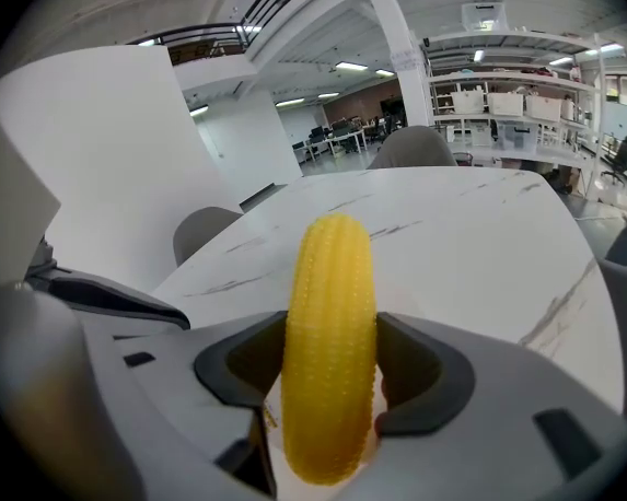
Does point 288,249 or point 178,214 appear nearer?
point 288,249

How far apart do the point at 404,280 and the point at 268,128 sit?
4.958m

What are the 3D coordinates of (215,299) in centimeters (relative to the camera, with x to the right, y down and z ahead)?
(-14.7, 7.4, 22.9)

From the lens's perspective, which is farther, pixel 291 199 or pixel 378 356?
pixel 291 199

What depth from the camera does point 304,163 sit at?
543.8 centimetres

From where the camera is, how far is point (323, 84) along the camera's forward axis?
3.816 metres

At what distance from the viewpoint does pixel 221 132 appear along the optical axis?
3.109 metres

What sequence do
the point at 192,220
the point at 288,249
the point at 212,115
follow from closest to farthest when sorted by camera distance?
1. the point at 288,249
2. the point at 192,220
3. the point at 212,115

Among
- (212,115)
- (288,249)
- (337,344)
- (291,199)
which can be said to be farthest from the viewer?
(212,115)

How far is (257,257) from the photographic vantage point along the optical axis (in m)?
0.271

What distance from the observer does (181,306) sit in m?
0.249

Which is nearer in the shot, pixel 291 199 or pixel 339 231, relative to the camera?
pixel 339 231

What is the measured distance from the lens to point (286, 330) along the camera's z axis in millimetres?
87

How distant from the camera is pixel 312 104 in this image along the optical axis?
4452mm

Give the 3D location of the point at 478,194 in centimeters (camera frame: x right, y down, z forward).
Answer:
(25.1, -8.1, 17.3)

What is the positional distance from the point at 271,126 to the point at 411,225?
495.1cm

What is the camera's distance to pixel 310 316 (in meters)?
0.081

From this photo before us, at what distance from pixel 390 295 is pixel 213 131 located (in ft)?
15.258

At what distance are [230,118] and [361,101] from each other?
4.286m

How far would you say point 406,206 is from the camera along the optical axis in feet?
0.731

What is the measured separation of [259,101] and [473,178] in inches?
200.28

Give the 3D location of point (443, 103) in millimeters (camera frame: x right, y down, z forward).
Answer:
(3885, -4411, 2970)

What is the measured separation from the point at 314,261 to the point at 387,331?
53mm
